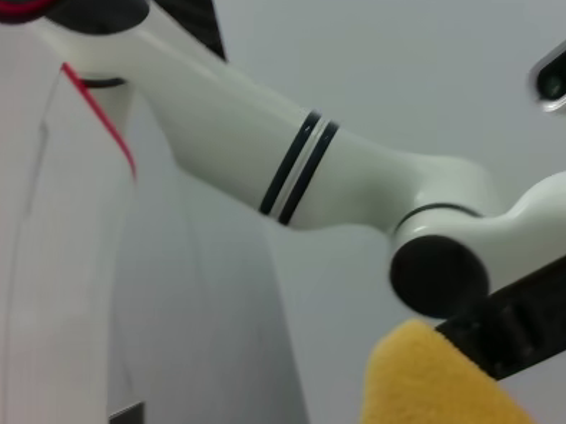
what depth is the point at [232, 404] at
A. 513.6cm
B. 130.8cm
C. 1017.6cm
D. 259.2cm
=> D
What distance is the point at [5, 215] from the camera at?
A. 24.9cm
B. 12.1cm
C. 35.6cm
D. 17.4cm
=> C
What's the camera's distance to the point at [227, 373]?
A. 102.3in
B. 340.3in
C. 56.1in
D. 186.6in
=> A
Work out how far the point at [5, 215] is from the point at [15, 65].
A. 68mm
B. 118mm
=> A
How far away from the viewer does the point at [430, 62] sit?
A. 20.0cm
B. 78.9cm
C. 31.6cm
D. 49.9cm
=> B
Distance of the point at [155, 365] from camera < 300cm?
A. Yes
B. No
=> A
